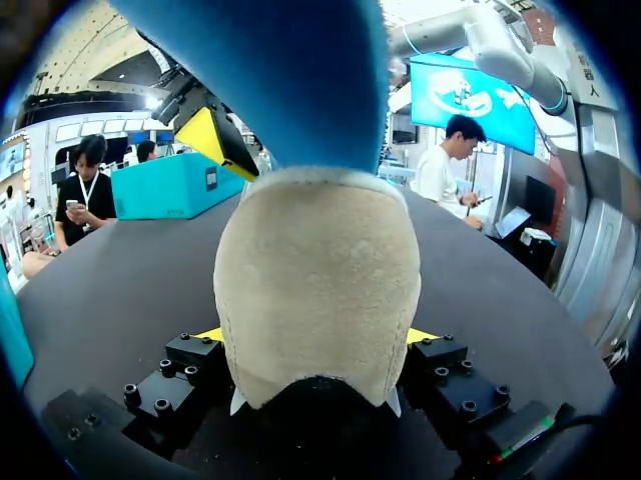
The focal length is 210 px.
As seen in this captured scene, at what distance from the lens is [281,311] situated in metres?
0.056

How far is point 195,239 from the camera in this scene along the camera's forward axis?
0.297 meters

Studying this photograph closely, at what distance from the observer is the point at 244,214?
0.195 feet

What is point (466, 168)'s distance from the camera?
2712mm

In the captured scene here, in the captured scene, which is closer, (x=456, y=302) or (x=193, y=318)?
(x=193, y=318)

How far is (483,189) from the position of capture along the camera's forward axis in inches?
72.56

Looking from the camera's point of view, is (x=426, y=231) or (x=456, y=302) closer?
(x=456, y=302)

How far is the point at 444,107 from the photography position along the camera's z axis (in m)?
1.066

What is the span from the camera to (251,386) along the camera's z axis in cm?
5.9

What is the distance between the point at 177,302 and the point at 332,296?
18.2cm

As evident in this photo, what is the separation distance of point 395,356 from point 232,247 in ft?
0.205

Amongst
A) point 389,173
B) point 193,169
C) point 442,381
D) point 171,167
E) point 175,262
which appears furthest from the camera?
point 389,173

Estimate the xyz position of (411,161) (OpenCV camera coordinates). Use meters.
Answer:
(2.289, -2.063, 4.593)

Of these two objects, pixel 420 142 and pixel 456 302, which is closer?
pixel 456 302

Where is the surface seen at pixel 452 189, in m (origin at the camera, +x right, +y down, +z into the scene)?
(0.767, -0.318, 1.012)

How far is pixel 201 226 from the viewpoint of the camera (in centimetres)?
34.8

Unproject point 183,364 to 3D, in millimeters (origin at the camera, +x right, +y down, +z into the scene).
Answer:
(-52, 46, 60)

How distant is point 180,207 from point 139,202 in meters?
0.143

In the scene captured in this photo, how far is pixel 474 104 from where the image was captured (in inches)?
37.00

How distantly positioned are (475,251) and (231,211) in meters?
0.490

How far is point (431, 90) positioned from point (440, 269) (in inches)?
60.69

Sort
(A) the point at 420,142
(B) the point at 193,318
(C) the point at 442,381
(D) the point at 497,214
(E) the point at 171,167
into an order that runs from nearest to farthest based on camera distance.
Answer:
(C) the point at 442,381 → (B) the point at 193,318 → (E) the point at 171,167 → (D) the point at 497,214 → (A) the point at 420,142

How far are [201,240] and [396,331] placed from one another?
0.315 metres
